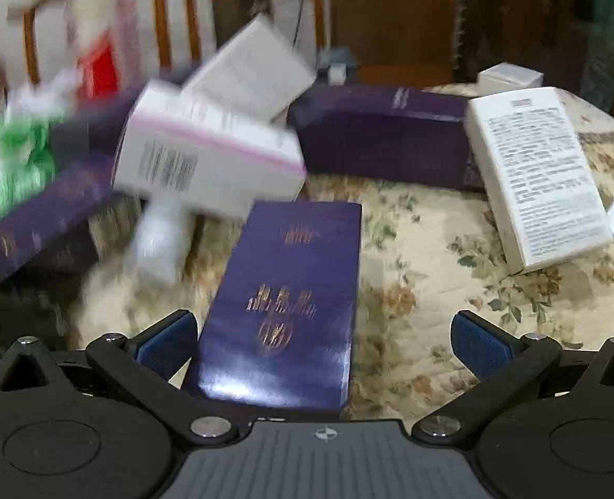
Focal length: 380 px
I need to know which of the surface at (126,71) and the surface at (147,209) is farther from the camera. the surface at (126,71)
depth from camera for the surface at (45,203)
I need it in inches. ~8.2 inches
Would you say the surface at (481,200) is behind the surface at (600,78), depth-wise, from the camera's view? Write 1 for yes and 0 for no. 0
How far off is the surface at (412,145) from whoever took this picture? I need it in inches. ~9.9 inches
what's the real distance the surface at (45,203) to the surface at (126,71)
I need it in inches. ~10.1 inches
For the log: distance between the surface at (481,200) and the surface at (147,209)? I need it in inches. ~8.7 inches
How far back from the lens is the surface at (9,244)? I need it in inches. ~7.0 inches
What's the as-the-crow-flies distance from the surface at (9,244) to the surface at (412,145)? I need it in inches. ~10.4 inches
